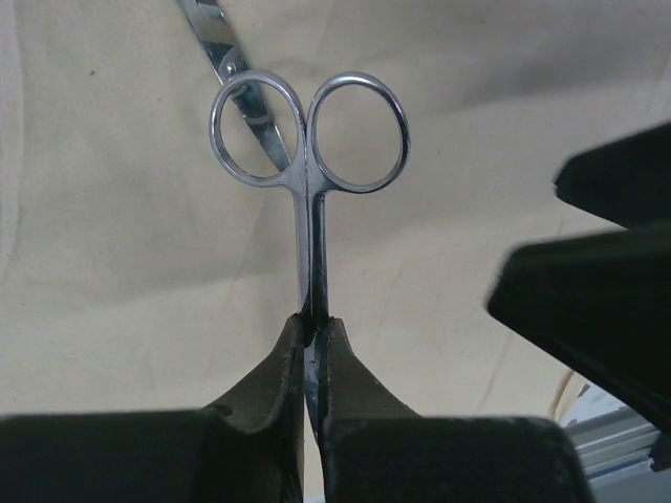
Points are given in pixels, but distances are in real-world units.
The distance separating the point at (24, 235) and the point at (28, 145) is roughly 0.033 m.
From where the picture was taken, the point at (24, 235) is about 0.139 m away.
Along the optical axis, the point at (413, 242) is offset behind the point at (28, 145) by 0.054 m.
Between the point at (147, 356) and the point at (243, 196), the one that comes first in depth is the point at (243, 196).
The point at (246, 258) and the point at (413, 242) are 0.071 m apart.
From the lens, the point at (80, 28) is about 0.111 m away.
The point at (246, 258) lies at roughly 0.164 m from the camera.
